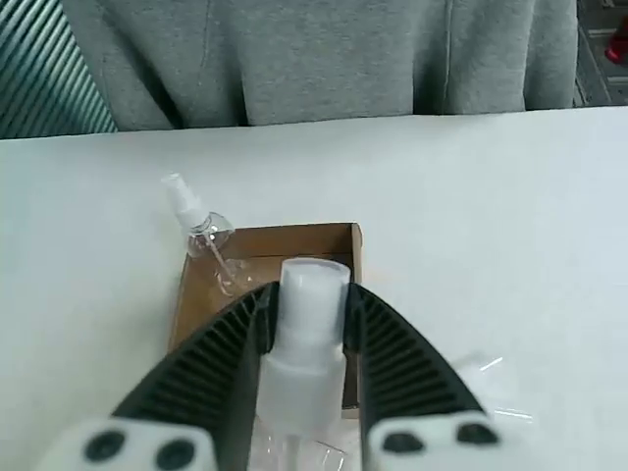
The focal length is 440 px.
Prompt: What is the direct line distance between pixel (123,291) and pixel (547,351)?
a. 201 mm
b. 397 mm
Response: b. 397 mm

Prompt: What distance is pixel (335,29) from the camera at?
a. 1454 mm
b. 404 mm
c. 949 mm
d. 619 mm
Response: b. 404 mm

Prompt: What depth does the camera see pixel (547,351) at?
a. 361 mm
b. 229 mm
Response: a. 361 mm

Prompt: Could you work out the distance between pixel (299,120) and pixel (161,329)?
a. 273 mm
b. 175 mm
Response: a. 273 mm

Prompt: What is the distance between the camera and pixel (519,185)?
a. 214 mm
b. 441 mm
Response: b. 441 mm

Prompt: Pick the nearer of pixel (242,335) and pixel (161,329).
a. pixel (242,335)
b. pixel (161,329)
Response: a. pixel (242,335)

